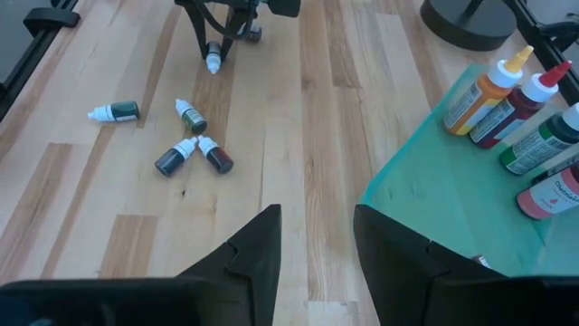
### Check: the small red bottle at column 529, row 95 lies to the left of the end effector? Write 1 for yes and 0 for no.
0

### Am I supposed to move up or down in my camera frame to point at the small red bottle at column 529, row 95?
Up.

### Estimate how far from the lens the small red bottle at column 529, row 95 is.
About 29.6 cm.

